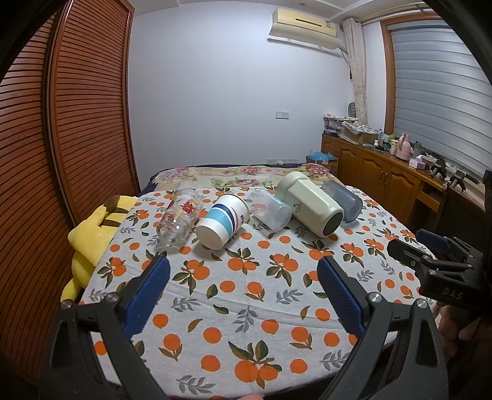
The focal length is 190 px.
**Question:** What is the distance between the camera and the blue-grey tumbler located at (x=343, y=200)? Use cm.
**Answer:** 37.4 centimeters

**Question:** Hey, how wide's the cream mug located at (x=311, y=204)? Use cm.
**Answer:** 7.6 centimeters

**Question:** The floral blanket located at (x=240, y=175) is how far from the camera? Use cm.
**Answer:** 138.1 centimeters

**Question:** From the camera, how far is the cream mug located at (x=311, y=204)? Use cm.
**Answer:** 32.6 centimeters

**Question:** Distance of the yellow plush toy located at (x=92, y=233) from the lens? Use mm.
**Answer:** 404 millimeters

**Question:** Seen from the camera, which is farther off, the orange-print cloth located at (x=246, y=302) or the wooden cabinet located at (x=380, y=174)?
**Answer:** the wooden cabinet

